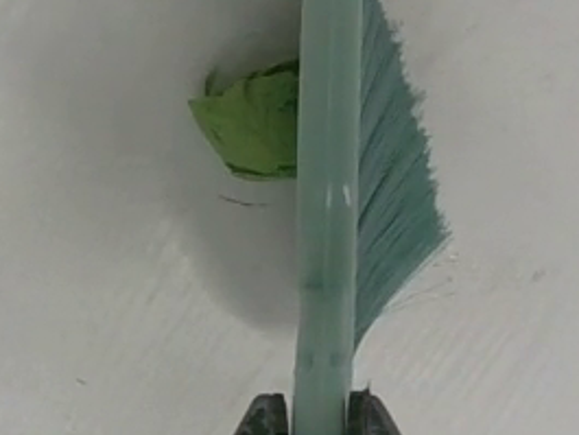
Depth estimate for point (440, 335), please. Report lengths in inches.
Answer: 11.1
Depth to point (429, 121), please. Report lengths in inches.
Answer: 10.4
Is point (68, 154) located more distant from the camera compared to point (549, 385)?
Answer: No
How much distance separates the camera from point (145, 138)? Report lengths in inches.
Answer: 9.8
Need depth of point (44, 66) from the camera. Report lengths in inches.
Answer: 9.3
